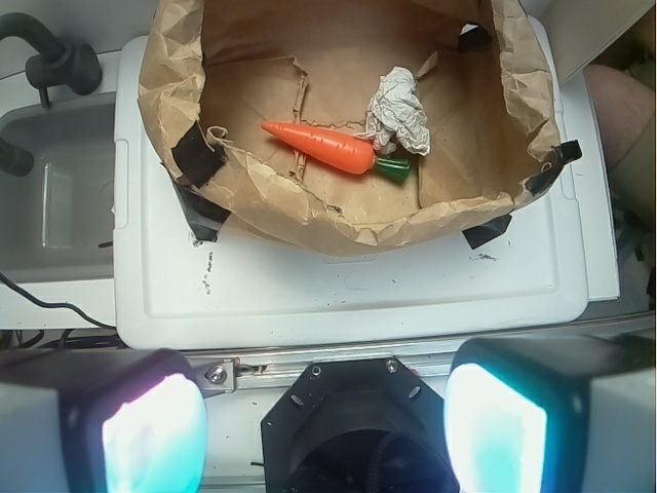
1. please estimate depth for the point at [115, 211]
About 11.5 in.
2. What's the depth to the grey sink at [51, 195]?
Its depth is about 12.1 in.
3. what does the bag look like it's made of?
It looks like brown kraft paper.
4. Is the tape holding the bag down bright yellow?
No, the tape is black.
5. The point at [386, 16] and the point at [218, 464]: distance?
I'd say 16.1 in.
6. Find the distance between the grey sink at [51, 195] and the point at [78, 227].
About 1.8 in.
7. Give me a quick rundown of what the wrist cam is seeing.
Looking down at an open brown bag taped onto a white surface, with a toy-looking carrot and a crumpled white wad inside. There's a grey basin with a dark faucet on the left. Two brightly lit gripper fingers show along the bottom edge.
